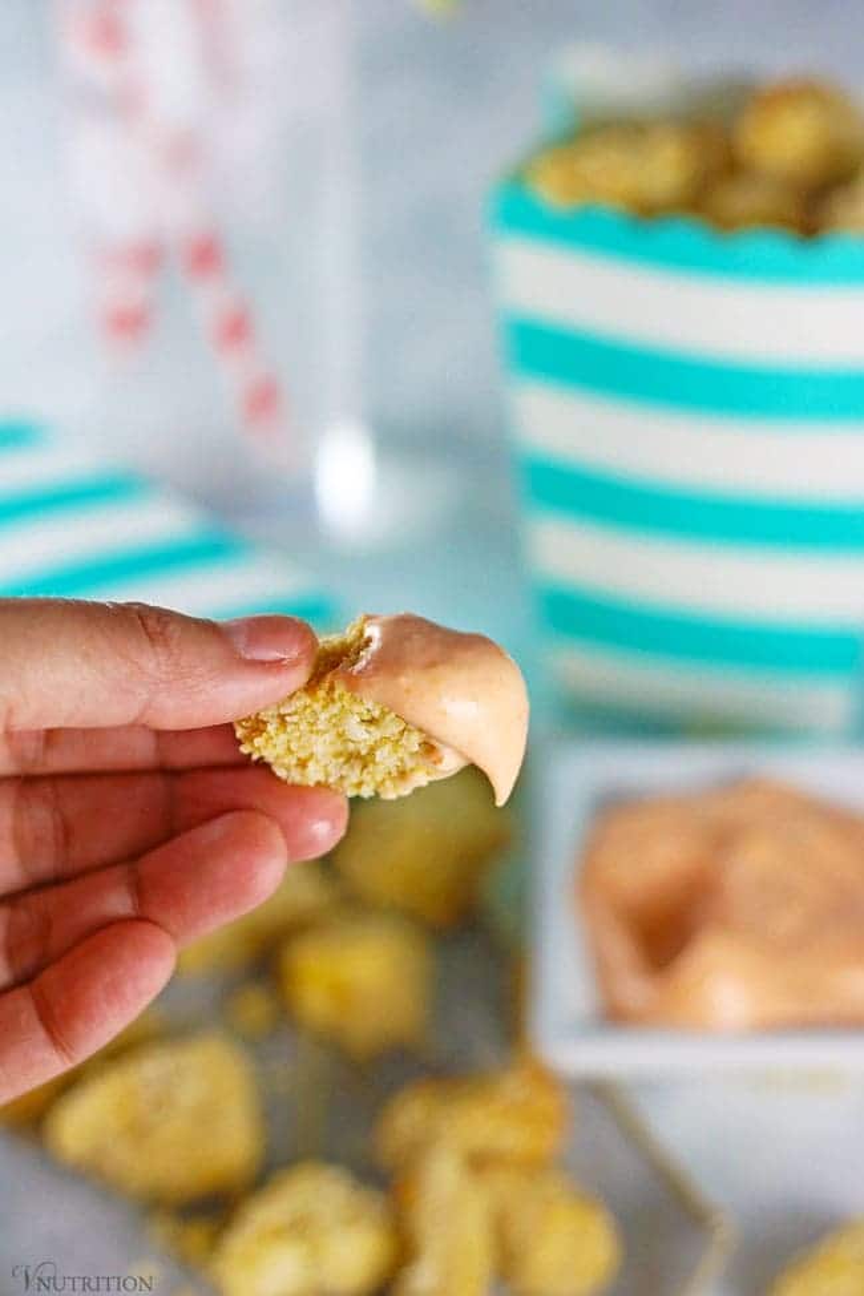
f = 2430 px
Along the camera's viewing axis, the golden fried tofu piece located at (398, 711) is 31.2 centimetres out.
The actual length of the golden fried tofu piece located at (398, 711) is close to 3.8 centimetres.
The Euclidean distance from the fried tofu nugget located at (164, 1122) to the golden fried tofu piece located at (398, 711) measures 14.3 centimetres.
Measured across, the fried tofu nugget located at (164, 1122) comes to 3.8 centimetres.
